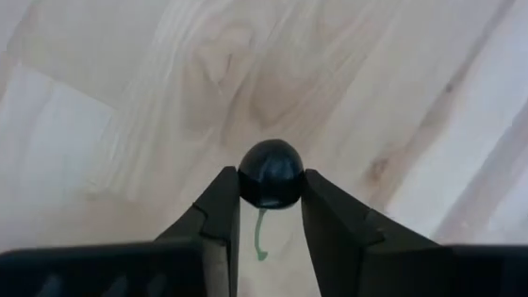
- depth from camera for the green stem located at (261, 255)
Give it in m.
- 0.16 m
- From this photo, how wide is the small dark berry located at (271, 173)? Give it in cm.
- 2 cm
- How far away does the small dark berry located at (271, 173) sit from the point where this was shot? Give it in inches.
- 4 in
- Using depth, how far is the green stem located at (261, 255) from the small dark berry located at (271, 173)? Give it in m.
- 0.09 m
